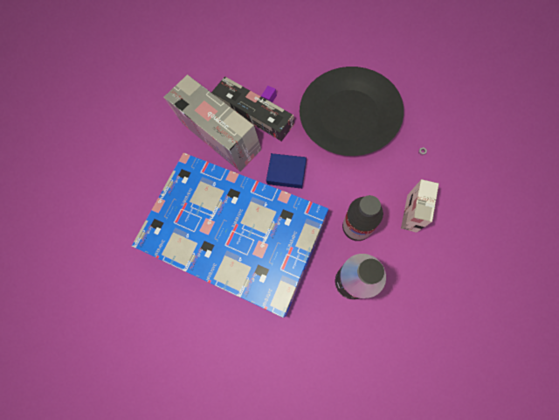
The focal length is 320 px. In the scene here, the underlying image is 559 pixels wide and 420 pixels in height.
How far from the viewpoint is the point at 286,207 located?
0.555 meters

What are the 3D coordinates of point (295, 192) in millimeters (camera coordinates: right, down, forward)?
(32, -34, 622)

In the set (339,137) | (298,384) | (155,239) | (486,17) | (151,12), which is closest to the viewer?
(298,384)

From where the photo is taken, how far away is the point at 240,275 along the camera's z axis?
52.8cm

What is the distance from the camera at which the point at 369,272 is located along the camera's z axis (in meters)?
0.379

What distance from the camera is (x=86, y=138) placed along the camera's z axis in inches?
27.73

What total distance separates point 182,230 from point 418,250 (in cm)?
42.5

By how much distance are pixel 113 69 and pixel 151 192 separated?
341 mm

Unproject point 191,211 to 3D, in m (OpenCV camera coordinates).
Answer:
(-0.158, 0.002, 0.569)

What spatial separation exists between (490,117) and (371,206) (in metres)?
0.375

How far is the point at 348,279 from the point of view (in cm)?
42.1

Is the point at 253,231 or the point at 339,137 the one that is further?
the point at 339,137

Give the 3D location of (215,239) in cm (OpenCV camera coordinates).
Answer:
(-11.2, 5.1, 55.0)

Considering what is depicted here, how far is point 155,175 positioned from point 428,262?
0.560 m

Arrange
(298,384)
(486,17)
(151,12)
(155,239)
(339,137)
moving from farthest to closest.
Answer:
(151,12), (486,17), (339,137), (155,239), (298,384)

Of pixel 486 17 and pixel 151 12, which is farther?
pixel 151 12

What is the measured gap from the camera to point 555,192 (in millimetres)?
575

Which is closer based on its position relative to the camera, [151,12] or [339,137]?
[339,137]

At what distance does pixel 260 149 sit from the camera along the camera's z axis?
65.0 cm

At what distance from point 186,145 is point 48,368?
487mm

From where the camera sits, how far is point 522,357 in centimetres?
50.6

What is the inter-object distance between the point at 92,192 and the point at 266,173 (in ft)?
1.217

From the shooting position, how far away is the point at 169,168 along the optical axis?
664 millimetres
